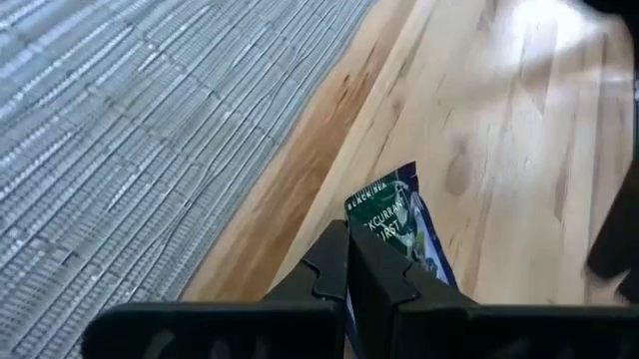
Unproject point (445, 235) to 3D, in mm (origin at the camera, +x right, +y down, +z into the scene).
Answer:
(57, 25, 150)

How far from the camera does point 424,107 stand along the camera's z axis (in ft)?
0.508

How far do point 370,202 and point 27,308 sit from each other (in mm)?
100

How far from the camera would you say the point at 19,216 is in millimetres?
69

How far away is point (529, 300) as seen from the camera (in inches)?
7.26

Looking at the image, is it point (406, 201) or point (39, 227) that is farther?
point (406, 201)

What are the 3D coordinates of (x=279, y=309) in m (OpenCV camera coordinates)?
(-0.005, 0.014, 0.034)

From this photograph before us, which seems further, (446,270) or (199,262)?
(446,270)

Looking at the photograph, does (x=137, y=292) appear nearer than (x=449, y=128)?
Yes

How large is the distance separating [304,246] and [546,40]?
0.909ft

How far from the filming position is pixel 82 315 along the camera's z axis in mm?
73

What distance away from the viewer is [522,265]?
0.186 m

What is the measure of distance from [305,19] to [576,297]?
0.821 ft

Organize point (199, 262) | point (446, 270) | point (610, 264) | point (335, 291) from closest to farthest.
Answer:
1. point (335, 291)
2. point (199, 262)
3. point (610, 264)
4. point (446, 270)

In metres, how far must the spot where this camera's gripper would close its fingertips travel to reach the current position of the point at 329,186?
0.020

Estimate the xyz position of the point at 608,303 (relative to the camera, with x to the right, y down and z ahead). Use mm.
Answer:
(224, 95, 250)

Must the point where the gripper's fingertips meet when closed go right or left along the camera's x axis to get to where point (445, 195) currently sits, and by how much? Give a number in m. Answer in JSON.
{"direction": "right", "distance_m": 0.049}

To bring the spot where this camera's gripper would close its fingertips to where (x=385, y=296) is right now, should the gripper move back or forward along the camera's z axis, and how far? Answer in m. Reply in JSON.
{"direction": "back", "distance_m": 0.046}

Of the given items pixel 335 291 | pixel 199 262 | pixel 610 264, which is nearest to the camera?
pixel 335 291

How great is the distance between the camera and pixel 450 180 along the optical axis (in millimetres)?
158

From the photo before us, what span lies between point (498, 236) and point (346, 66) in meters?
0.124

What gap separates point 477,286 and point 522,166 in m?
0.092

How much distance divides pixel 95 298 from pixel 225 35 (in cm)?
8.2

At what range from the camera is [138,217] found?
82mm

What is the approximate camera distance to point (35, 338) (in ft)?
0.222

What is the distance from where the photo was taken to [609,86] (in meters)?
0.342

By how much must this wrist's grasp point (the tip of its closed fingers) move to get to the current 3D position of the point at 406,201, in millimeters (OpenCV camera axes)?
(25, -11, 26)
